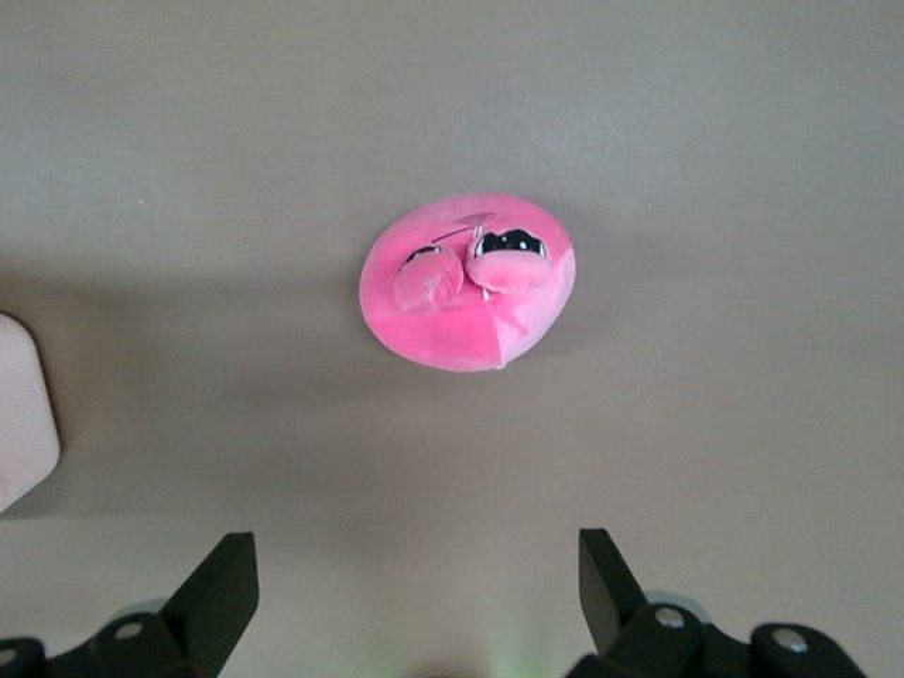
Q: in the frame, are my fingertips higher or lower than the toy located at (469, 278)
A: The fingertips are lower in the frame.
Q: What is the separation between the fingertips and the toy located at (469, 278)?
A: The straight-line distance between the gripper tips and the toy located at (469, 278) is 0.248 m.
